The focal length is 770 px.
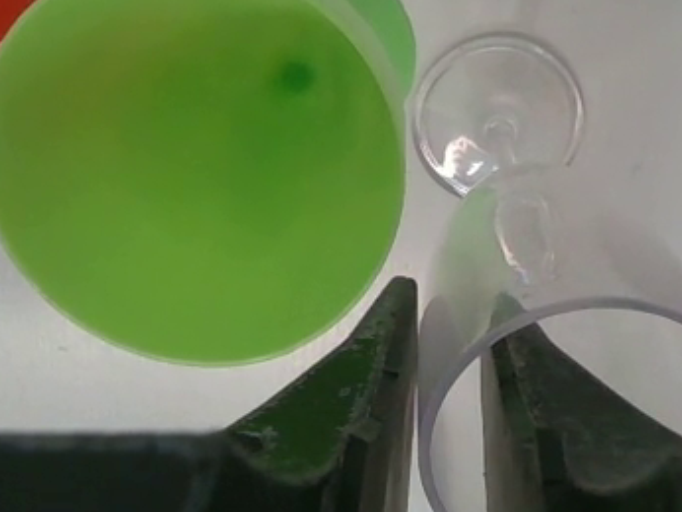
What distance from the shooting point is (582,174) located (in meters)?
0.310

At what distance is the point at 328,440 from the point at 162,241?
0.122 m

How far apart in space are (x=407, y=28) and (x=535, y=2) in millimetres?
51

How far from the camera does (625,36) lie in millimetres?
288

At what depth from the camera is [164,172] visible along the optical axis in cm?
20.5

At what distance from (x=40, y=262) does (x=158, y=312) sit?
2.6 centimetres

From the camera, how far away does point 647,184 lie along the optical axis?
0.309 metres

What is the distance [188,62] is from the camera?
0.672ft

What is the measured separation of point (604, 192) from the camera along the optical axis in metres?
0.312

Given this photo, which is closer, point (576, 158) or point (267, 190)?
point (267, 190)

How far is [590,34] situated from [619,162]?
0.180ft

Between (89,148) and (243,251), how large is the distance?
4.2cm

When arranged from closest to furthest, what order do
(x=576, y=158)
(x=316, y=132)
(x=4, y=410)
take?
1. (x=316, y=132)
2. (x=576, y=158)
3. (x=4, y=410)

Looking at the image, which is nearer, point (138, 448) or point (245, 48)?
point (138, 448)

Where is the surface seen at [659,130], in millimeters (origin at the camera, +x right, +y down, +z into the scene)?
(131, -51, 300)

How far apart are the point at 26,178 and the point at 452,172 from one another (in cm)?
18.8

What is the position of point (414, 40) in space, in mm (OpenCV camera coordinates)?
(29, -85, 299)

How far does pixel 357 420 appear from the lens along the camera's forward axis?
0.273 ft

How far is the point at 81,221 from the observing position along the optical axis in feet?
0.581

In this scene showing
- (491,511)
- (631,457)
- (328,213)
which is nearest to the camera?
(631,457)

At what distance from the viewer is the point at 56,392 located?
37.8 cm

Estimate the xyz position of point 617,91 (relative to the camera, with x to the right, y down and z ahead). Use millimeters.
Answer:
(112, -66, 296)

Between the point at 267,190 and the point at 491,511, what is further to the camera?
the point at 267,190
